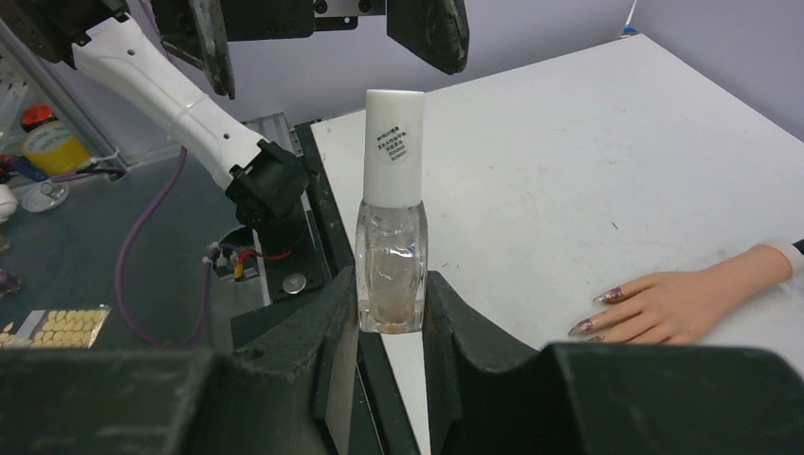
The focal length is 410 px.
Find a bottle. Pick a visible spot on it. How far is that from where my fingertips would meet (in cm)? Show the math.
Where the fingertips would meet: at (390, 277), depth ~ 14.9 cm
Bottle: at (392, 218), depth ~ 10.9 cm
Forward = object depth - fingertip depth = 10.9 - 14.9 = -4.0 cm
Right of the fingertips ~ 0.1 cm
Down from the fingertips ~ -2.0 cm
Straight-line distance = sqrt(forward**2 + right**2 + down**2) = sqrt((-4.0)**2 + 0.1**2 + (-2.0)**2) = 4.5 cm
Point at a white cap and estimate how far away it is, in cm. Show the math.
Pixel: (394, 108)
Opposite edges: (391, 208), (395, 91)
Apparent span = sqrt((395 - 391)**2 + (208 - 91)**2) = 117 px
True span ~ 2.9 cm
Distance = focal length * true span / apparent span = 410 * 2.9 / 117 = 10.2 cm
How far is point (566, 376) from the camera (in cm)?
3.3
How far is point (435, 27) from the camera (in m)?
0.129
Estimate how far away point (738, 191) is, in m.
0.575
